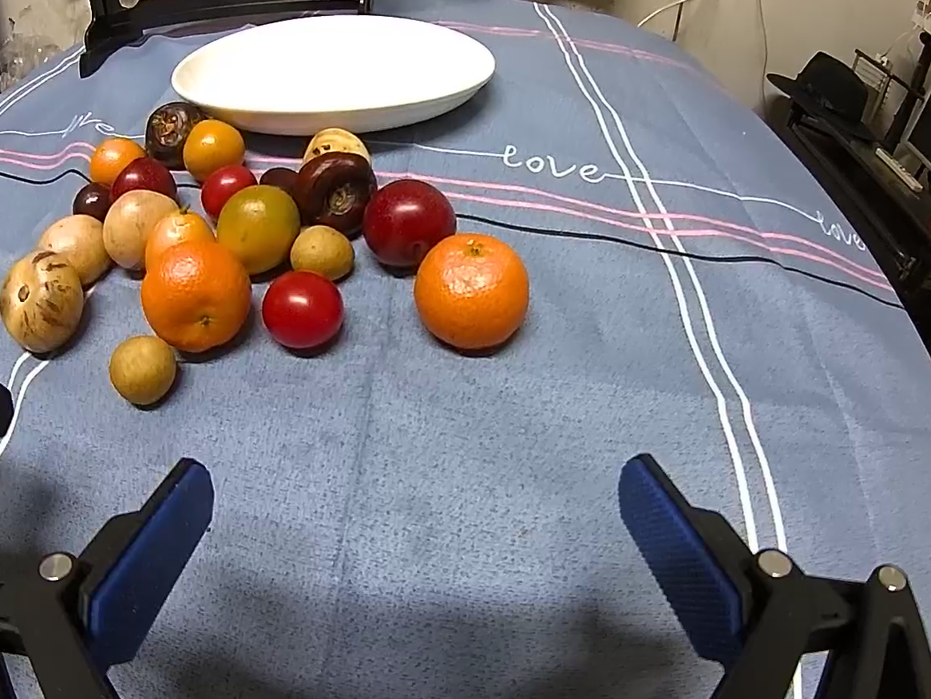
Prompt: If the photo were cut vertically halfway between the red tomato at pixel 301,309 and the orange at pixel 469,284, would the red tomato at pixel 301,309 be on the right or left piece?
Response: Left

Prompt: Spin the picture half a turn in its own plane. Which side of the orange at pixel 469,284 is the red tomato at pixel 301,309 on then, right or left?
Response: Right

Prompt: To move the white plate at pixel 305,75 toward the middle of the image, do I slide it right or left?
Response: Right

